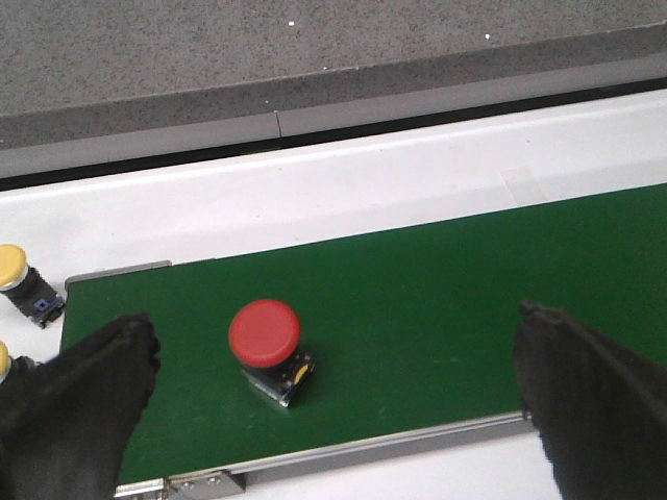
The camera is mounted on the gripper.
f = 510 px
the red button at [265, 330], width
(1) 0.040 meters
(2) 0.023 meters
(1)
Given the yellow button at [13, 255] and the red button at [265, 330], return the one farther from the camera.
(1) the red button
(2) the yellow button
(2)
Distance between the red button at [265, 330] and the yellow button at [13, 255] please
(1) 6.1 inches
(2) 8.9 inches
(2)
